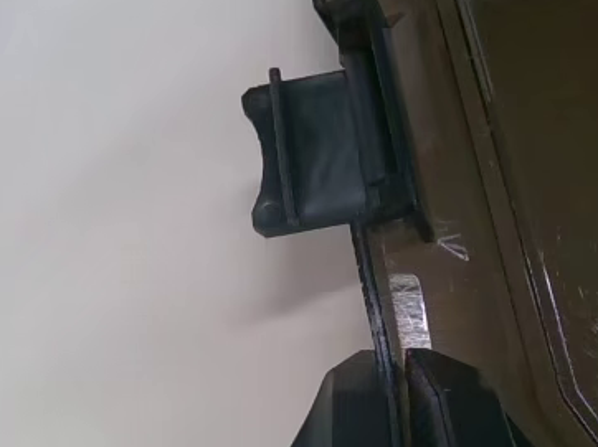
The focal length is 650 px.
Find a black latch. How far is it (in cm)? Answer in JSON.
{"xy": [334, 136], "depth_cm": 11.2}
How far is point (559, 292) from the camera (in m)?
0.11
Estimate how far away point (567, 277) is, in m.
0.11
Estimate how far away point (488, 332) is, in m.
0.11
